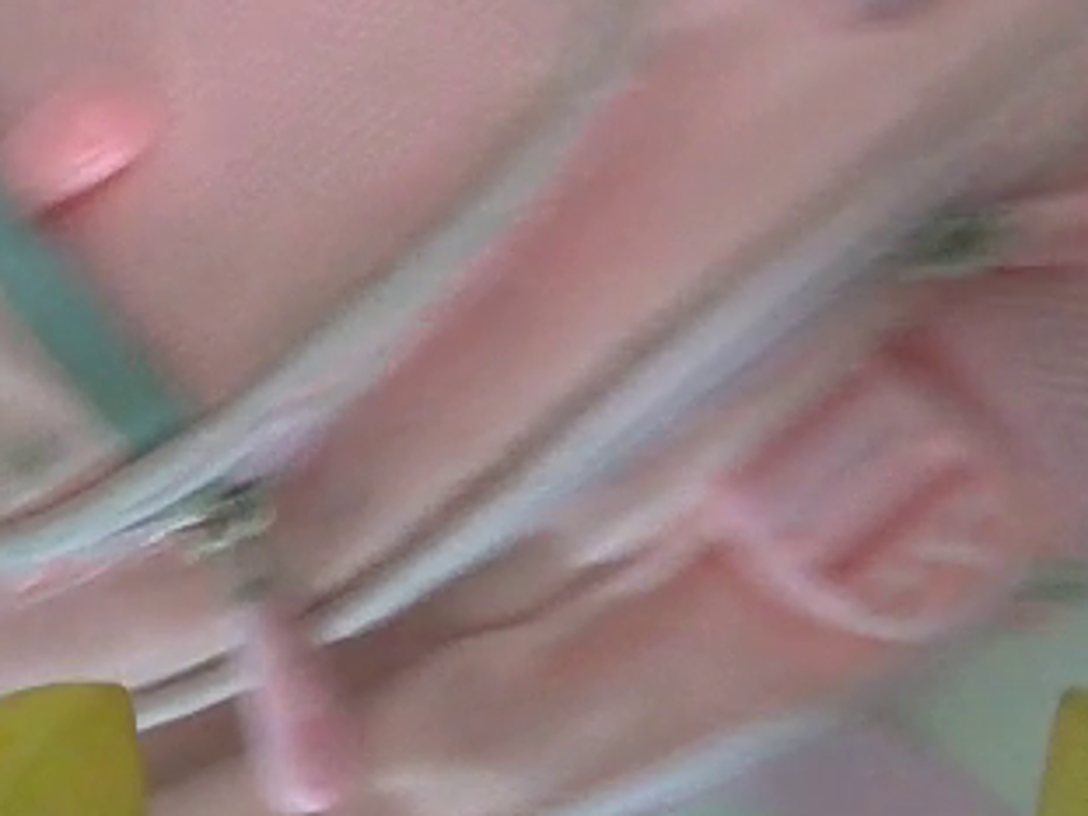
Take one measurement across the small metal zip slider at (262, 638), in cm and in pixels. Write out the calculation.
Physical size ≈ 4.5 cm
Edges: (205, 493), (329, 805)
Size in pixels = √((329 - 205)² + (805 - 493)²) = 336 px
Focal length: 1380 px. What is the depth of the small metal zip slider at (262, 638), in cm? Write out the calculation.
Depth = focal length × physical size / size in pixels = 1380 × 4.5 / 336 = 18.5 cm
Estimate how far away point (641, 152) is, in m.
0.175
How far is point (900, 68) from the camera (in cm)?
17.7
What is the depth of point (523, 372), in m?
0.179
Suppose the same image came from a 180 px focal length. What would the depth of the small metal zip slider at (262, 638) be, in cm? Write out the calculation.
Depth = focal length × physical size / size in pixels = 180 × 4.5 / 336 = 2.4 cm
